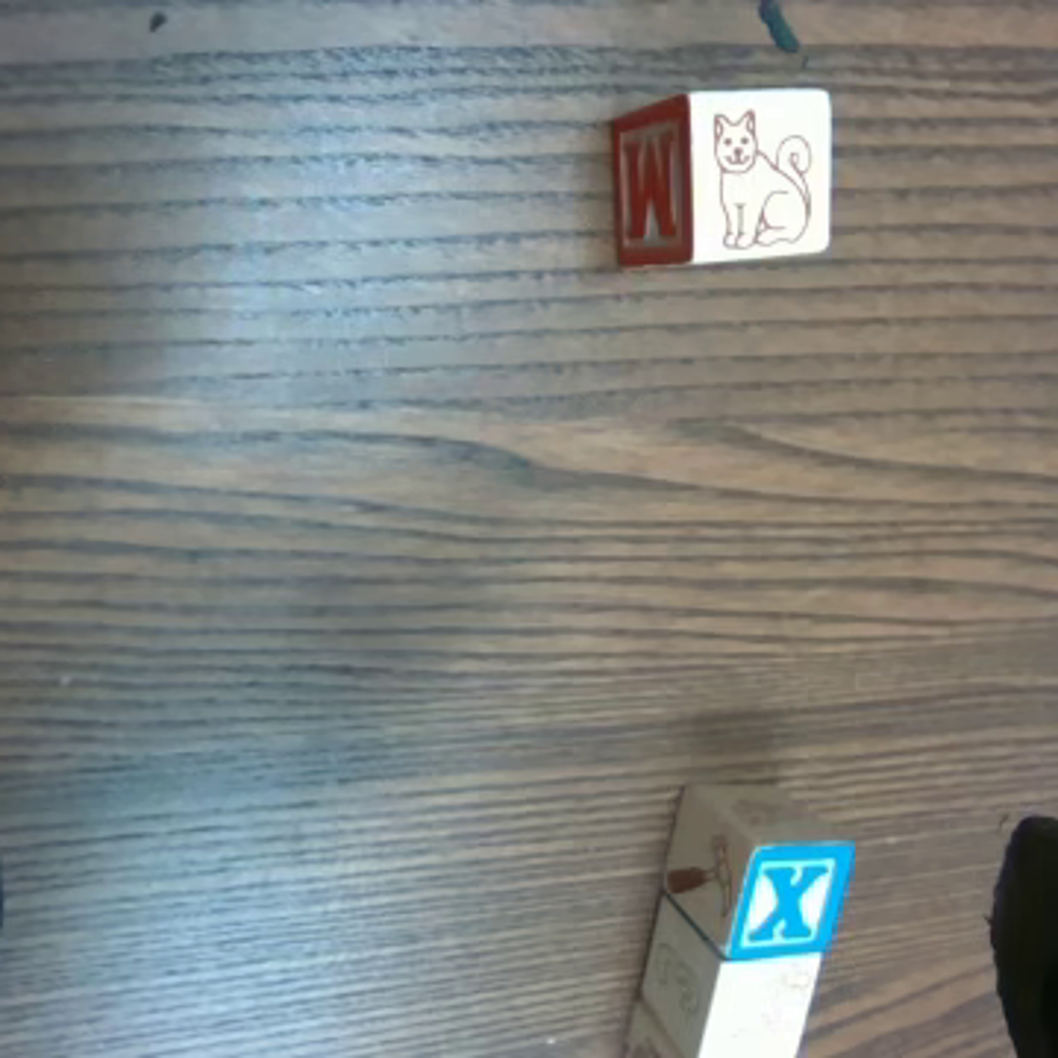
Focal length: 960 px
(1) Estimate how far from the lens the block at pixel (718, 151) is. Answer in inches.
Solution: 6.7 inches
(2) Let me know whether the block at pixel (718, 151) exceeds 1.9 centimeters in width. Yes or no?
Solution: yes
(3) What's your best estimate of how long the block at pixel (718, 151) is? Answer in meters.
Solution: 0.041 meters
